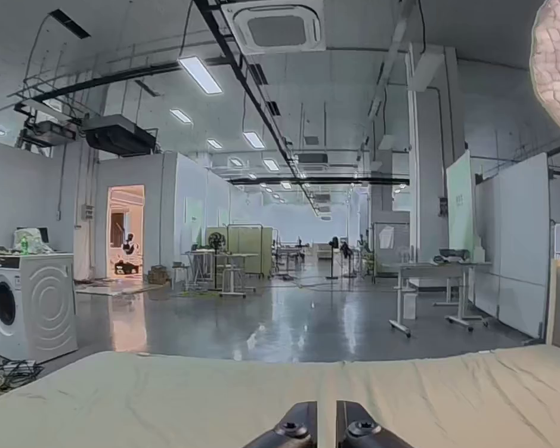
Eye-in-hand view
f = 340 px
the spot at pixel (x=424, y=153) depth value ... 20 ft.
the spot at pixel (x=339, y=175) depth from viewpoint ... 27 ft.
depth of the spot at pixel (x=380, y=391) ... 3 ft.
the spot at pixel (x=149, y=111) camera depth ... 25 ft.
